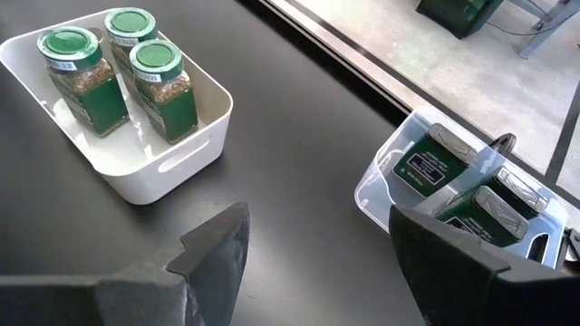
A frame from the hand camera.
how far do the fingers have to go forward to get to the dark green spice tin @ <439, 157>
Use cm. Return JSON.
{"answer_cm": 21.4}
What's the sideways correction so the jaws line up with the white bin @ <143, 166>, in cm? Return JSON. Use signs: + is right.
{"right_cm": -13.5}
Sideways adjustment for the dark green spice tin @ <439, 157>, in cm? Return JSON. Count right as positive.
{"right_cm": 15.4}
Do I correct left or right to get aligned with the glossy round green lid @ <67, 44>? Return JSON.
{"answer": "left"}
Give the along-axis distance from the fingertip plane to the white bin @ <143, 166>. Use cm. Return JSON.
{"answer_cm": 13.2}
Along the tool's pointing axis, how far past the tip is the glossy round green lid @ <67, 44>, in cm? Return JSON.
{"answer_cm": 17.8}
